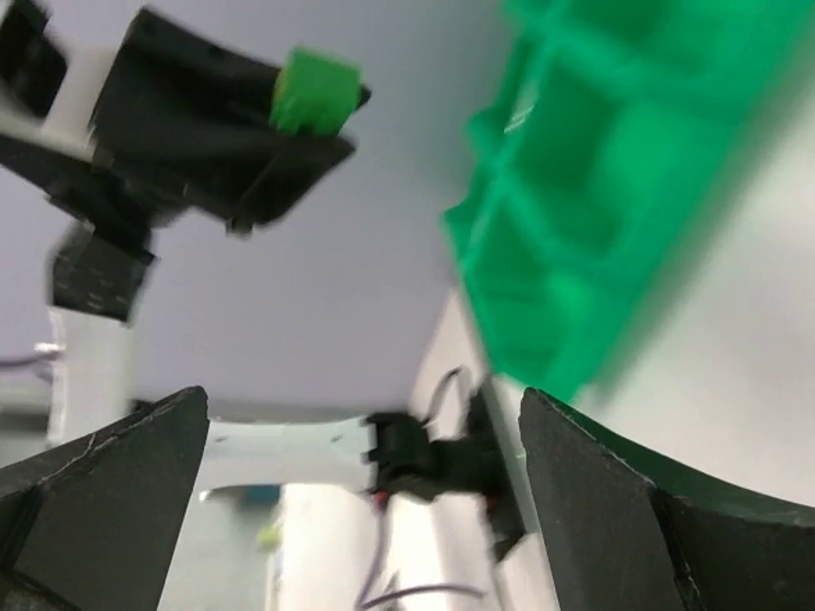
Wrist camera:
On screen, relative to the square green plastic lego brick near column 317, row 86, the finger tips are lower.
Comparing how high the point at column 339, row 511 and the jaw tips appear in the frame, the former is lower.
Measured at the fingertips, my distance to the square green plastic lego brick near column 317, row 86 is 6.4 in.
